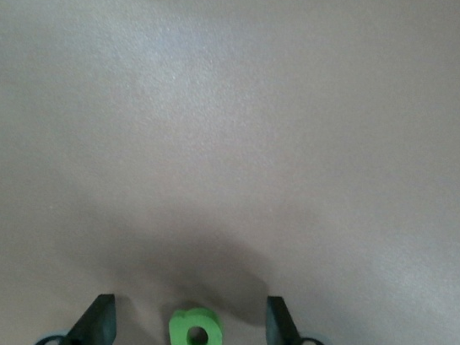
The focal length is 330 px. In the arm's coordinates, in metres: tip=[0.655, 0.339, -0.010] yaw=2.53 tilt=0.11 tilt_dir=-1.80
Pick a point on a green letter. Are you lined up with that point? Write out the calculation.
Green letter: pixel (194, 343)
Spot straight below the gripper: (193, 309)
Error right in the image ≈ 0.001 m
Error up in the image ≈ -0.012 m
Image right, in the arm's axes = (cos(yaw), sin(yaw)) = (cos(2.53), sin(2.53)) = (-0.819, 0.574)
Image up, in the arm's axes = (-sin(yaw), cos(yaw)) = (-0.574, -0.819)
Move = error right · image right + error up · image up = 0.001 · (-0.819, 0.574) + (-0.012) · (-0.574, -0.819) = (0.006, 0.010) m
Target = tip + move = (0.655, 0.339) + (0.006, 0.010) = (0.661, 0.349) m
Length of the move = √(0.006² + 0.010²) = 0.012 m
Lined up (within 0.02 m)? 0.012 < 0.02, so yes
